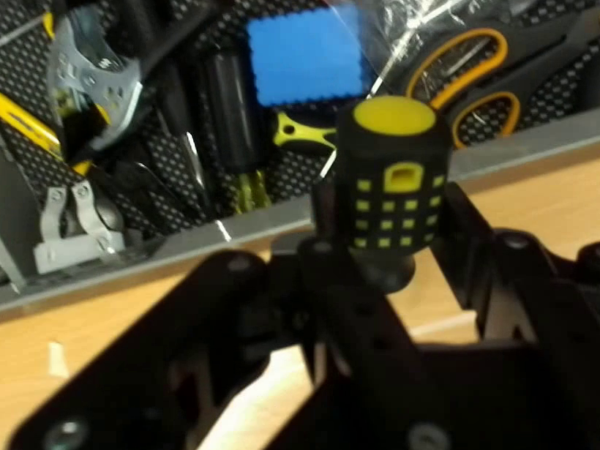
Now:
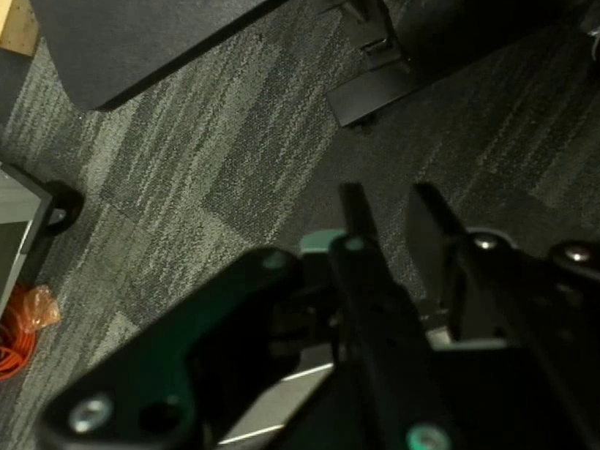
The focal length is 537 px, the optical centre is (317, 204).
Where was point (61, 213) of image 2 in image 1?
out of view
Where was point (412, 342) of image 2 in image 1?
on the gripper
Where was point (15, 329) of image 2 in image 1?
out of view
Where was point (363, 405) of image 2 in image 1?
on the gripper
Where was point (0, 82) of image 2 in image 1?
out of view
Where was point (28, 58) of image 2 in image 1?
out of view
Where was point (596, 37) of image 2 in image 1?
out of view
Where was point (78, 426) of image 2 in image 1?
on the gripper
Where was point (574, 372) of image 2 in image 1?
on the gripper
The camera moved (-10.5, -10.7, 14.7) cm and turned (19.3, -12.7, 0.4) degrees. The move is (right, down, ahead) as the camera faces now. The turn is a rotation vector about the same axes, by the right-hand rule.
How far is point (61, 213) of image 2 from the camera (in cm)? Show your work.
Same point in image 1: out of view, so can't triangulate
Estimated depth ≈ 122.3 cm
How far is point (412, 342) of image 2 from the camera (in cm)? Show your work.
Same point in image 1: it moves with the camera, so can't triangulate
Estimated depth ≈ 8.7 cm
